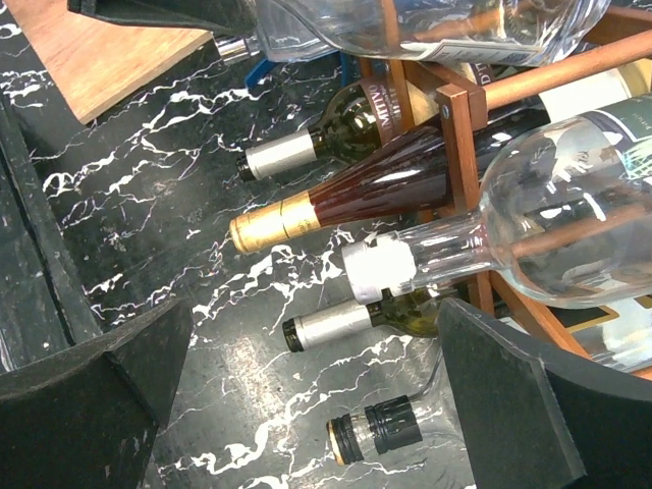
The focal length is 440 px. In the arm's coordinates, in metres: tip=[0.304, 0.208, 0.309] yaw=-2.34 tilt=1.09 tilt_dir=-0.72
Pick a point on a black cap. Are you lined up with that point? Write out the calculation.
Black cap: pixel (290, 333)
Spot straight below the gripper: (336, 328)
Gap right in the image ≈ -0.036 m
Gap up in the image ≈ -0.004 m
Image right, in the arm's axes = (cos(yaw), sin(yaw)) = (cos(-2.34), sin(-2.34)) = (-0.696, -0.718)
Image up, in the arm's axes = (-sin(yaw), cos(yaw)) = (0.718, -0.696)
Move = gap right * image right + gap up * image up = -0.036 * (-0.696, -0.718) + (-0.004) * (0.718, -0.696) = (0.022, 0.029) m
Goal = tip + move = (0.304, 0.208) + (0.022, 0.029) = (0.326, 0.237) m
Length of the move = sqrt(0.022^2 + 0.029^2) = 0.036 m
Lined up (within 0.02 m)? 0.036 >= 0.02, so no
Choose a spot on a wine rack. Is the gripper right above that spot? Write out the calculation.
Wine rack: pixel (635, 35)
Spot straight below the gripper: (336, 328)
Gap right in the image ≈ 0.161 m
Gap up in the image ≈ 0.140 m
Image right, in the arm's axes = (cos(yaw), sin(yaw)) = (cos(-2.34), sin(-2.34)) = (-0.696, -0.718)
Image up, in the arm's axes = (-sin(yaw), cos(yaw)) = (0.718, -0.696)
Move = gap right * image right + gap up * image up = 0.161 * (-0.696, -0.718) + 0.140 * (0.718, -0.696) = (-0.012, -0.213) m
Goal = tip + move = (0.304, 0.208) + (-0.012, -0.213) = (0.292, -0.005) m
Length of the move = sqrt((-0.012)^2 + (-0.213)^2) = 0.213 m
Lined up (within 0.02 m)? 0.213 >= 0.02, so no
